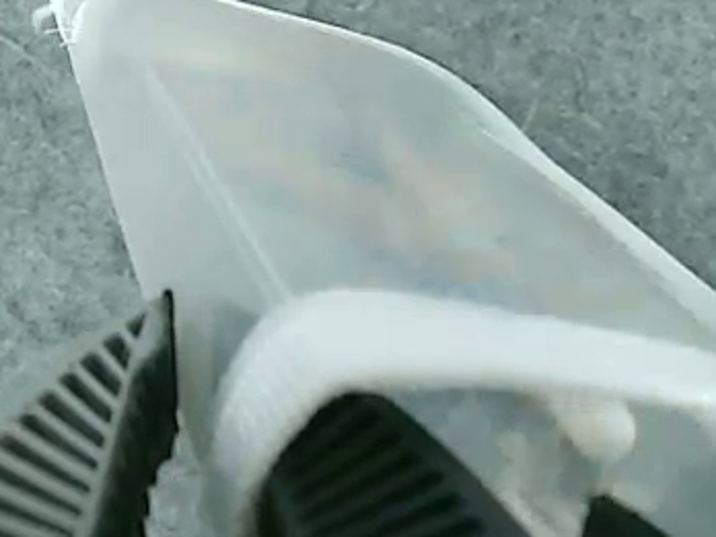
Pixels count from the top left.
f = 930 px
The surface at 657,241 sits 0.346 meters from the camera.
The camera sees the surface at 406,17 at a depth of 0.343 meters.
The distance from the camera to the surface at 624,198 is 0.347 meters.
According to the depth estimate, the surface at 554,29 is 0.359 meters from the camera.
